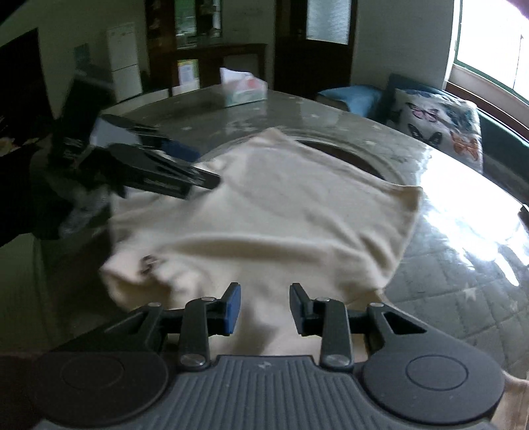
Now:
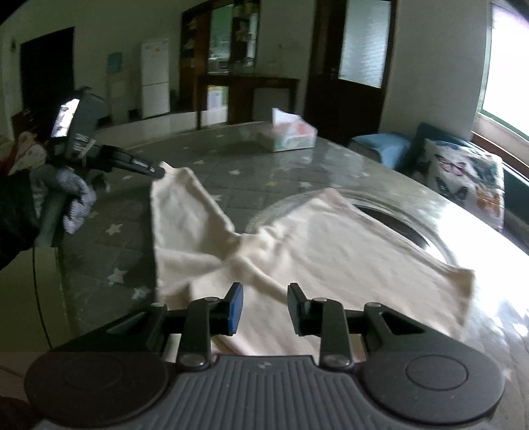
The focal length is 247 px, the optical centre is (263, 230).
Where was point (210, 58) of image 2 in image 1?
[177, 34]
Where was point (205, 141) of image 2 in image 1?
[165, 108]
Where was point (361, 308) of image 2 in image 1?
[288, 219]
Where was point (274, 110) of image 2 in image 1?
[222, 69]
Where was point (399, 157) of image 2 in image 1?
[370, 108]
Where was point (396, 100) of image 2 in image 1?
[364, 54]
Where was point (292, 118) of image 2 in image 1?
[241, 75]
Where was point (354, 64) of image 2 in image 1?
[321, 23]
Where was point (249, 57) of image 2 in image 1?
[215, 28]
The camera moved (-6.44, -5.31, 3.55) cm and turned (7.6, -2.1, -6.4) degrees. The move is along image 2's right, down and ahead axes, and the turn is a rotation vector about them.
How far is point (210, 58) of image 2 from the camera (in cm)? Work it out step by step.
Match in image 1: (177, 34)
Lens distortion: too large to triangulate
Depth ~ 371.8 cm
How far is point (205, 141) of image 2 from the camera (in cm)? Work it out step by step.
Match in image 1: (165, 108)
Lens distortion: too large to triangulate
Depth ~ 59.5 cm
